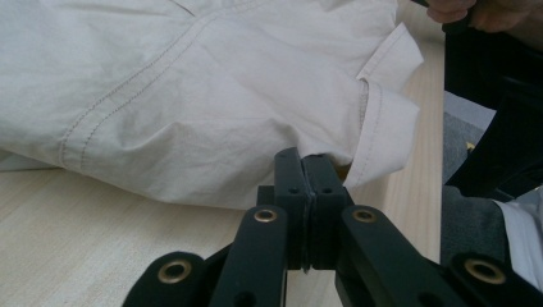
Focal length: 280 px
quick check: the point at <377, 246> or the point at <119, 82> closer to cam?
the point at <377, 246>
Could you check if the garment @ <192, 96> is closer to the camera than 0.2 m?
yes
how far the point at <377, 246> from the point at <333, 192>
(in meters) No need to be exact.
0.02 m
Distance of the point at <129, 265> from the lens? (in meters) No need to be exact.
0.13 m
